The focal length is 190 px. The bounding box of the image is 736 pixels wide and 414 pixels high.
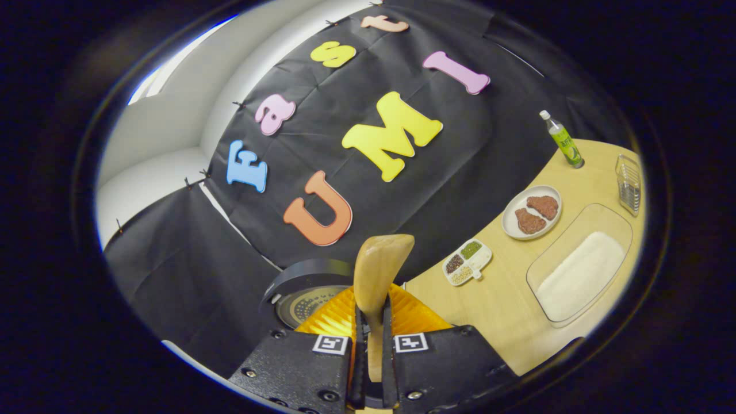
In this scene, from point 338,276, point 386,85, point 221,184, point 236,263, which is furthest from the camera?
point 221,184

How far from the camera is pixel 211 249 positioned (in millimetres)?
616

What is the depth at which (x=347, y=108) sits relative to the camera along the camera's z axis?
628mm

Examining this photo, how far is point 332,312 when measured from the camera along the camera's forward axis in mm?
92

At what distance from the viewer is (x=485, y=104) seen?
493 millimetres

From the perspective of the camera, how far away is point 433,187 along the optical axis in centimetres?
65.8

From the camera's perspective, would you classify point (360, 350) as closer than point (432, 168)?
Yes

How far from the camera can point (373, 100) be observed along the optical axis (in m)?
0.607

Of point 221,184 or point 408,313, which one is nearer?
point 408,313

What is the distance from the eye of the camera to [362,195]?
0.705 m

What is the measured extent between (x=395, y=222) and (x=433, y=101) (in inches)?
22.37

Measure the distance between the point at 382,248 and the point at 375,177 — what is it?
2.021 ft

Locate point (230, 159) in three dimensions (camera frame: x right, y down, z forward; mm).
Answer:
(-720, -307, 734)

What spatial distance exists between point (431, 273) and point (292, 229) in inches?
24.40

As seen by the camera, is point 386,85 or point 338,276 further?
point 386,85

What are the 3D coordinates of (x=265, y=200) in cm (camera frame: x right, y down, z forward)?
(-47.3, -5.3, 76.2)

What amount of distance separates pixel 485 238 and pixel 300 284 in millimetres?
627

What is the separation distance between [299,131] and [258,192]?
0.372 m

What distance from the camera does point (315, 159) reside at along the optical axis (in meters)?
0.705

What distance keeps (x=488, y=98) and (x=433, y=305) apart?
89.7 cm

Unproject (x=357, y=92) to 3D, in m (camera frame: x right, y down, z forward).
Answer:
(-0.037, -0.544, 0.599)

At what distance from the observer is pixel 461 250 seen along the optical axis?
1.933ft

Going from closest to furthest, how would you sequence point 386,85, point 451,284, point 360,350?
point 360,350 → point 451,284 → point 386,85
